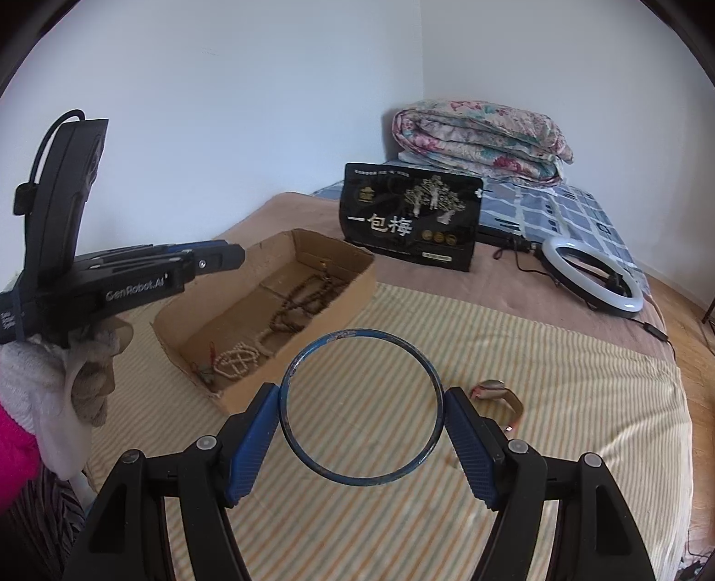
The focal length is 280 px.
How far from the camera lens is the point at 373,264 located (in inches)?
13.51

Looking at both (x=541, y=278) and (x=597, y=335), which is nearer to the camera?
(x=597, y=335)

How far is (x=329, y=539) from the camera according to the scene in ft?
0.516

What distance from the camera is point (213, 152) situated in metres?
0.510

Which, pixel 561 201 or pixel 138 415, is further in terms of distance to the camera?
pixel 561 201

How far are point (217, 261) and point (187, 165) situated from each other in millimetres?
462

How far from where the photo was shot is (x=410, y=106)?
965mm

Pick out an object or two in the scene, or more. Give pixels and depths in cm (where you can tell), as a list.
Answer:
- striped sheet (517, 362): 28.7 cm
- blue bangle (363, 402)

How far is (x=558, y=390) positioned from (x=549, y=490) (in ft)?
0.879

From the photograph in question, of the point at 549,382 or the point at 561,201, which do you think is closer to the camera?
the point at 549,382

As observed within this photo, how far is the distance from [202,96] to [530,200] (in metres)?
1.004

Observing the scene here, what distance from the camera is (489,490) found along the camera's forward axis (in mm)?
57

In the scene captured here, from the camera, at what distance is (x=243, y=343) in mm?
320

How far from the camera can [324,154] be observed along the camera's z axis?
83.4 cm

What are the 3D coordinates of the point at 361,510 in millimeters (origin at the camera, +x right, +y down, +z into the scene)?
(3, 178, 178)

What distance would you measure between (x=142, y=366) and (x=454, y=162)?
1.196 m

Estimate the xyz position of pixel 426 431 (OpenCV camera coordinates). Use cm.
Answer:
(6.5, 13.0, 23.3)

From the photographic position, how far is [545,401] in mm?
239
